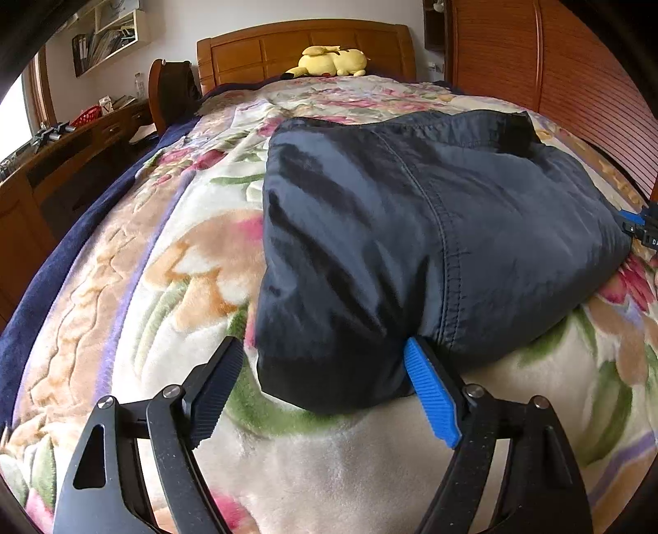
Identify the one closer to the camera: the surface at (478, 87) or the surface at (144, 162). Reply in plain English.
The surface at (144, 162), by the look of it.
Say whether the surface at (236, 317) is located less than 0.3 metres from the camera that shot this.
yes
Please tell me whether the surface at (443, 377) or the surface at (528, 337) is farther from the camera. Reply in plain English.
The surface at (528, 337) is further away.
Compare the surface at (434, 376) with the surface at (404, 388): which one is closer to the camera? Reply in plain English.
The surface at (434, 376) is in front.
